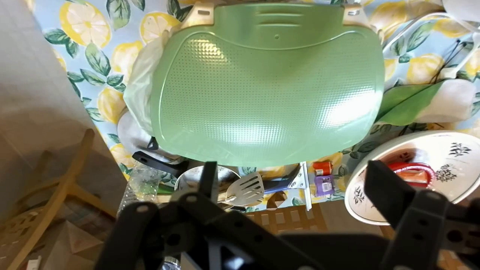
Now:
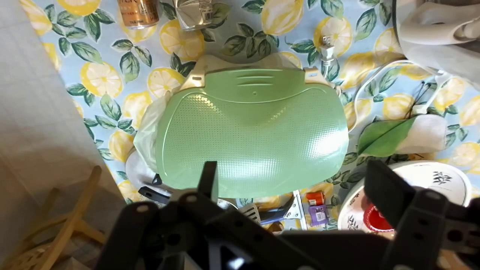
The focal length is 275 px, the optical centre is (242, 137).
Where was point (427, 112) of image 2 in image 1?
[456, 77]
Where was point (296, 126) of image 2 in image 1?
[326, 82]
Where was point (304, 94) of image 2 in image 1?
[339, 39]
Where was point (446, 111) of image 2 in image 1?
[476, 76]
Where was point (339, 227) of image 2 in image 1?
[345, 199]
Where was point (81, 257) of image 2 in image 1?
[76, 221]
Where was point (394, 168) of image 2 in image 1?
[410, 139]
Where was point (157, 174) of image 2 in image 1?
[153, 138]
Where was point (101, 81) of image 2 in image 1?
[85, 27]
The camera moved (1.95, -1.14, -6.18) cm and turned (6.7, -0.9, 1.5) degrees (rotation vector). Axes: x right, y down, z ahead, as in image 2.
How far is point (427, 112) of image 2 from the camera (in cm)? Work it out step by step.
In image 1: (456, 77)
Lens distortion: small
Corrected for the turn = (456, 77) rotated by (-6.7, 0.9, -1.5) degrees = (457, 104)
Disparity in x = 457 - 427 = 30 px
Pixels from centre = 457 - 242 = 215 px
Depth = (focal length * move right - pixels from centre * move ahead) / disparity = (275 * 1.95 - 215 * (-6.18)) / 30 = (536.25 - (-1328.7)) / 30 = 1864.95 / 30 = 62.2 cm
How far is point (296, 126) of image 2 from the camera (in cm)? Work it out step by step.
In image 1: (326, 82)
Lens distortion: small
Corrected for the turn = (326, 82) rotated by (-6.7, 0.9, -1.5) degrees = (328, 112)
Disparity in x = 328 - 296 = 32 px
Pixels from centre = 328 - 242 = 86 px
Depth = (focal length * move right - pixels from centre * move ahead) / disparity = (275 * 1.95 - 86 * (-6.18)) / 32 = (536.25 - (-531.48)) / 32 = 1067.73 / 32 = 33.4 cm
